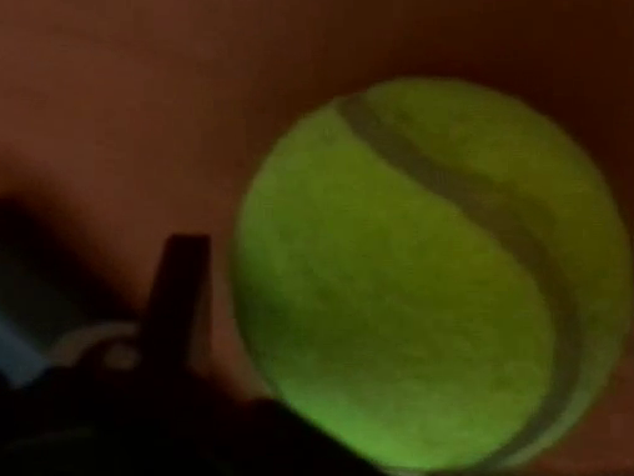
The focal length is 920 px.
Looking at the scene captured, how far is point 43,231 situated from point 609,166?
0.11 metres

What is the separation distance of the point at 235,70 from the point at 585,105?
5.9cm

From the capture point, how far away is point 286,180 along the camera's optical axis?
133 mm

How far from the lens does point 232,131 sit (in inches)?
6.30

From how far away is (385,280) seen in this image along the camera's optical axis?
123 mm

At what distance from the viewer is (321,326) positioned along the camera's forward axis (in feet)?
0.42

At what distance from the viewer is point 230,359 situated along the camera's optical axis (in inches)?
7.29

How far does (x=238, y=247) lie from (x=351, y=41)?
4.0 centimetres

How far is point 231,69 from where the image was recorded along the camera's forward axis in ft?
0.51

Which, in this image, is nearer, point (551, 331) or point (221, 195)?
point (551, 331)

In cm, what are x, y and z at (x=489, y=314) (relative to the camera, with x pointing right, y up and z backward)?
(2.3, -1.0, -12.3)

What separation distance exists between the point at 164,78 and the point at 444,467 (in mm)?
79

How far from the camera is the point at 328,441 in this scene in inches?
3.69

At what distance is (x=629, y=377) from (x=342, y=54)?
0.08 metres

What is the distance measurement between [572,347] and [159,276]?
0.06m

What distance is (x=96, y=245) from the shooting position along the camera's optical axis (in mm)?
179

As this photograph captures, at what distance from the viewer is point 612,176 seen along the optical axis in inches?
6.20

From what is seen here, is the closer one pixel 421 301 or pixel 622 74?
pixel 421 301

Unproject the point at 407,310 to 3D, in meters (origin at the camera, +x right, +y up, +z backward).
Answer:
(0.012, -0.009, -0.123)

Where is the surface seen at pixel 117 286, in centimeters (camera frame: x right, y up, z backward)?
(-4.0, -1.0, -18.3)

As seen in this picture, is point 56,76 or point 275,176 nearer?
point 275,176
